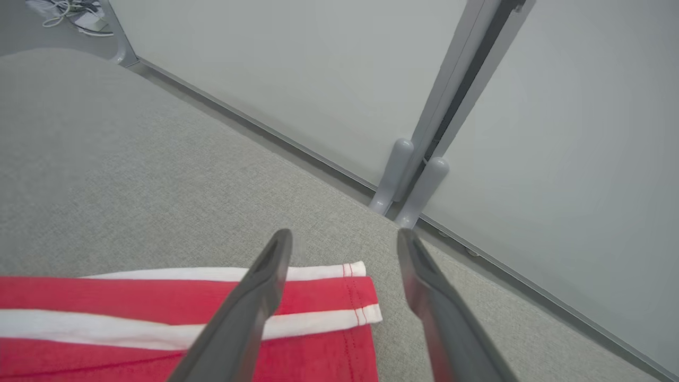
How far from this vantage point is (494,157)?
1.355 feet

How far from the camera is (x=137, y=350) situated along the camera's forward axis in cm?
14.7

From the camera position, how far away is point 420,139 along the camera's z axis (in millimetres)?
474

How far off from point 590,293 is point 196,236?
2.166ft

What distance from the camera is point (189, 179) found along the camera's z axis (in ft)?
0.788

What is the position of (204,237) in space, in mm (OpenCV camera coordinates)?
(-106, 20, 206)

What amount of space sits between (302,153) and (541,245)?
0.542 meters

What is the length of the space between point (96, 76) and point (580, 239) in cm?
74.9

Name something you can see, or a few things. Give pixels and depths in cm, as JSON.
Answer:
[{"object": "partition post", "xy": [419, 185], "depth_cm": 52.7}]

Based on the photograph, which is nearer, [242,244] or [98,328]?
[98,328]

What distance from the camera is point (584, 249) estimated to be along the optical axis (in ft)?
1.394

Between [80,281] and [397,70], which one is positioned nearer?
[80,281]

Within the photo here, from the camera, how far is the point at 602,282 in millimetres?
446

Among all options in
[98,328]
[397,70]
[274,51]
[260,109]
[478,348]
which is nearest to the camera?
[478,348]

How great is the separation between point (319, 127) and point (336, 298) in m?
0.486

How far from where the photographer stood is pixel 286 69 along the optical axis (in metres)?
0.530

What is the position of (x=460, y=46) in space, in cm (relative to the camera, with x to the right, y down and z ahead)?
(16.1, -22.0, 34.0)

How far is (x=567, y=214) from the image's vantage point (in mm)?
404
